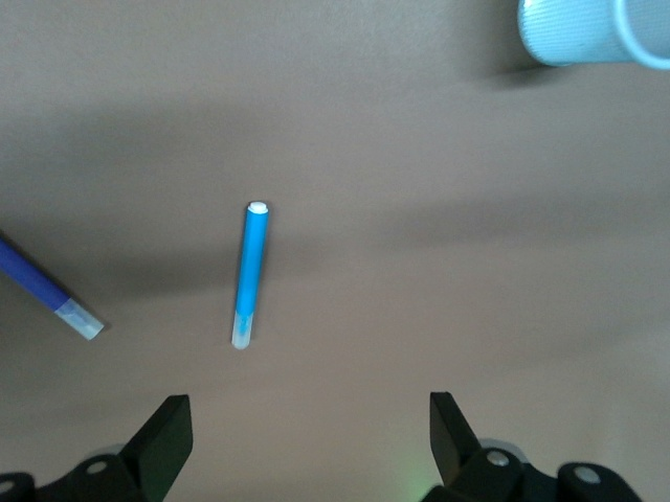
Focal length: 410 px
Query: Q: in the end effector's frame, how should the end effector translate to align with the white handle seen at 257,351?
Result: White handle not visible
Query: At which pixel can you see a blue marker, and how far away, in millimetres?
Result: 249,274, 327 mm
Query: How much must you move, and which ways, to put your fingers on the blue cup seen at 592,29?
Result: 156 mm to the right, 178 mm up and 83 mm forward
